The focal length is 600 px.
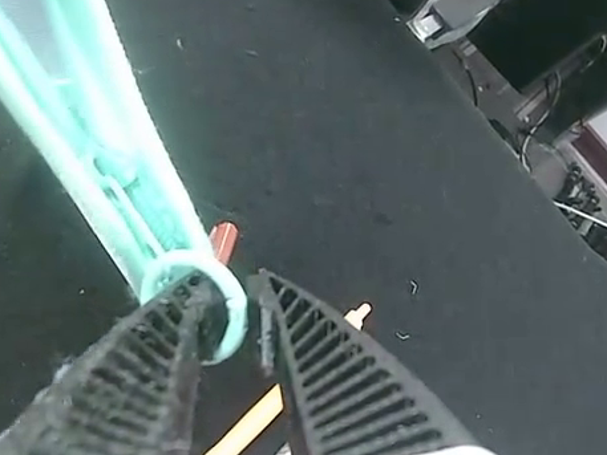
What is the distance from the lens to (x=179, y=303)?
121 mm

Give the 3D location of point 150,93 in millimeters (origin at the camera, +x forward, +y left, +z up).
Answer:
(357, 92, 80)

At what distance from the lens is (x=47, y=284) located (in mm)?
292

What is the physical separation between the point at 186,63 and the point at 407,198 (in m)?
0.170

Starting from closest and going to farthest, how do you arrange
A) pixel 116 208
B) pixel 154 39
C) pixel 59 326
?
pixel 116 208 < pixel 59 326 < pixel 154 39

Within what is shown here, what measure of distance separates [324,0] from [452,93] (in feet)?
0.397

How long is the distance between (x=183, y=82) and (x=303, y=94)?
82 millimetres

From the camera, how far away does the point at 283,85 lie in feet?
1.318

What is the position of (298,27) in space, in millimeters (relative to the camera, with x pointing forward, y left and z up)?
(428, 4, 144)

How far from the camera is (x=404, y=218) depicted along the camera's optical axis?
401 millimetres

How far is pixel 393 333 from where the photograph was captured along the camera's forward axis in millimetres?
364

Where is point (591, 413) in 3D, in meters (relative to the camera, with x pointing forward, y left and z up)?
(0.403, -0.187, -0.120)

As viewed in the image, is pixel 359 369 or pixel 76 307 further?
pixel 76 307

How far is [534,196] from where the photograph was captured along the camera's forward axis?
0.460 m

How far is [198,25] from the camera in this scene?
392 mm

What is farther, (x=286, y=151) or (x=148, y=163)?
(x=286, y=151)

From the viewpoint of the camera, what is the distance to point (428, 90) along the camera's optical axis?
0.458 m

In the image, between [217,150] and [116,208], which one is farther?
[217,150]

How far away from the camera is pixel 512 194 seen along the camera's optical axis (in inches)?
17.74

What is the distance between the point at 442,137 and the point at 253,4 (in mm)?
167

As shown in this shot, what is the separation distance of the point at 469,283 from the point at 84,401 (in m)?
0.344

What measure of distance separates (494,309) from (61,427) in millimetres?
357

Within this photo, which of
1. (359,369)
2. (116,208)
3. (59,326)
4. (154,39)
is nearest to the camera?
(359,369)
